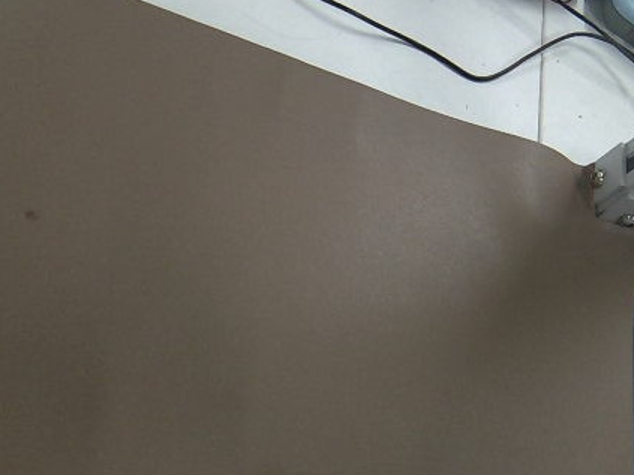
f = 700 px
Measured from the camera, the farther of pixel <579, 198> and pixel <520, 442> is pixel <579, 198>.
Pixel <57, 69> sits 12in from the camera.
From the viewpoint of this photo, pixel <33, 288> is 10in away.
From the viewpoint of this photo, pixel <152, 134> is 12in away.
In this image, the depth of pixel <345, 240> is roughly 12in.
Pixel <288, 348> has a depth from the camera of 11in.
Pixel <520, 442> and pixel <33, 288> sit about 8in from each other.
